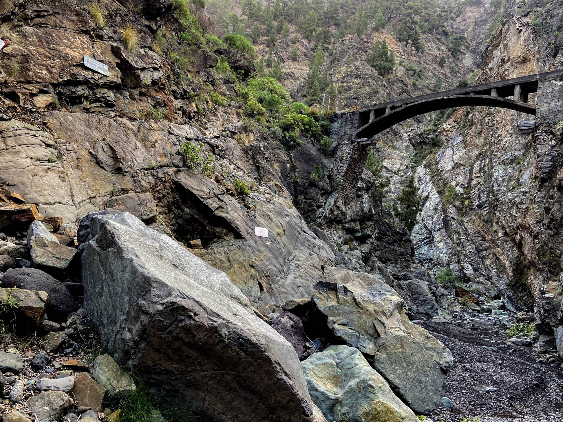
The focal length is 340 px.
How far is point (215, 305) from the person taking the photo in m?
3.39

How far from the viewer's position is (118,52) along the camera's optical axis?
939 centimetres

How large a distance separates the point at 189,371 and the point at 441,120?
1597 inches

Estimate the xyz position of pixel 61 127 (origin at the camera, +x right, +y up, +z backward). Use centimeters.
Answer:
(-478, 181, -746)

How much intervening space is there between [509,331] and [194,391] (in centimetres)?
1533

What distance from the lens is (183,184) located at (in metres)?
9.10

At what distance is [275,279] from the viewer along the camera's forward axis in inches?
378

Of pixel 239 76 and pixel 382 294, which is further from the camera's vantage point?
pixel 239 76

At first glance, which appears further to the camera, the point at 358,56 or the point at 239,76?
the point at 358,56

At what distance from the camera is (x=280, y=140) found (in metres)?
16.1

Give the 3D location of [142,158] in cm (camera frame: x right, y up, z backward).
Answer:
(-351, 132, -867)

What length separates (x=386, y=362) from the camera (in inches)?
258

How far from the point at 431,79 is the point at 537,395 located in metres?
46.8

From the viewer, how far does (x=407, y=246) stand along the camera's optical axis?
2320cm

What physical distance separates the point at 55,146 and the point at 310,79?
33.8 metres

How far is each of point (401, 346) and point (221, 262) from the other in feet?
15.3

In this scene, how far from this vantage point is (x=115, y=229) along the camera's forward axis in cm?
375

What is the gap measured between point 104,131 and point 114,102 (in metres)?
1.09

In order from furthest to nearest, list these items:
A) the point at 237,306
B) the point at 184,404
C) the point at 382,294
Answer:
the point at 382,294
the point at 237,306
the point at 184,404

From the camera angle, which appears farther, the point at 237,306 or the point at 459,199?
the point at 459,199

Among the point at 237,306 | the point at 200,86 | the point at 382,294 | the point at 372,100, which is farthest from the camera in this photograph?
the point at 372,100

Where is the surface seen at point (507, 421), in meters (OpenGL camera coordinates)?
(4.08, -3.79, -6.20)

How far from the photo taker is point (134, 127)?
8891mm
